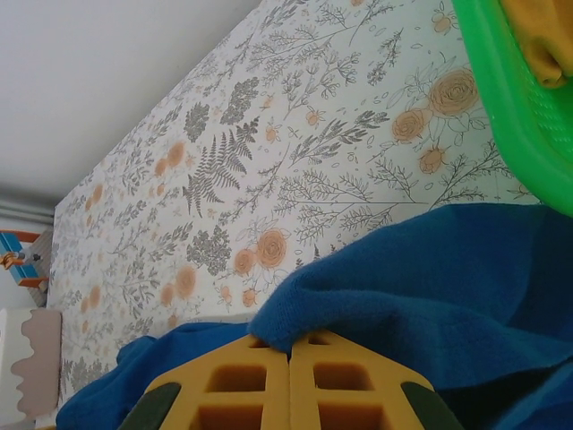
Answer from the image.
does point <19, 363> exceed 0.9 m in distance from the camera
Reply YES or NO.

NO

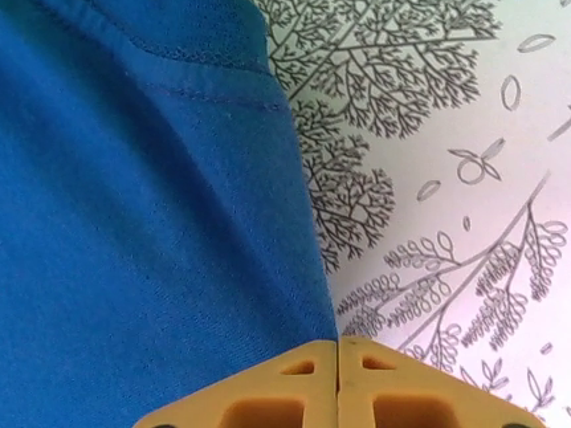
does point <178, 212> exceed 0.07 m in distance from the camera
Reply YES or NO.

YES

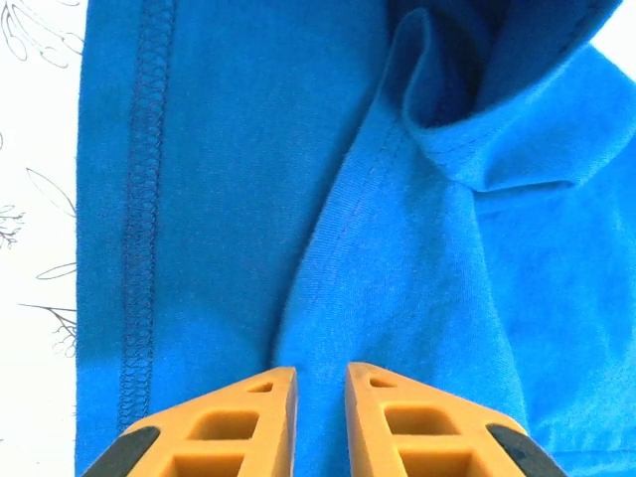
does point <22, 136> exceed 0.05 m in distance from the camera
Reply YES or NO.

YES

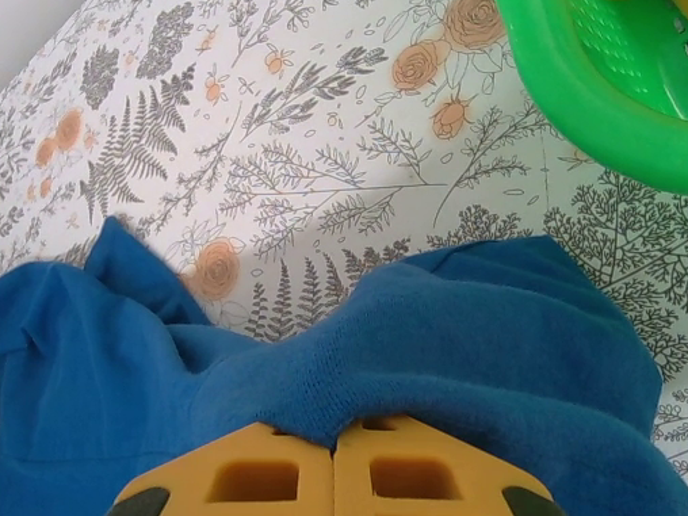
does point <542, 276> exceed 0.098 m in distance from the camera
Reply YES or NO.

YES

